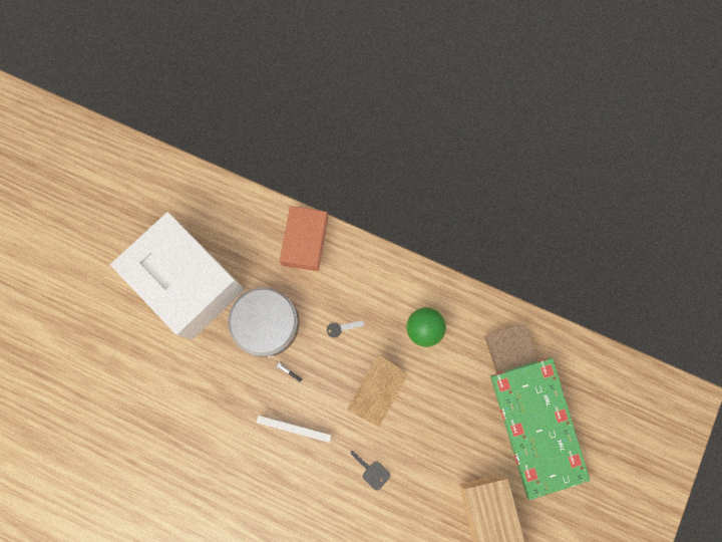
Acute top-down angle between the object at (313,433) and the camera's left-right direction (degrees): 15
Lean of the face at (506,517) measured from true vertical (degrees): 90
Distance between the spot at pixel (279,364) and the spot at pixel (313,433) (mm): 93
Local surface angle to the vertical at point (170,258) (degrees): 90
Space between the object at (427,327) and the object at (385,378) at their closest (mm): 36
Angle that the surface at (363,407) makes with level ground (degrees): 47
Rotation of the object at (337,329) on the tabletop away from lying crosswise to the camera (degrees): 22
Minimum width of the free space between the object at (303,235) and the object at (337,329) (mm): 69
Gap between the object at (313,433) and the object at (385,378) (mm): 36
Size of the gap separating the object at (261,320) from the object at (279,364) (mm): 9
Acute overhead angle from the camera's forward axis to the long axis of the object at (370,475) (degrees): 47
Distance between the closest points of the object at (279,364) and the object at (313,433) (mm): 51
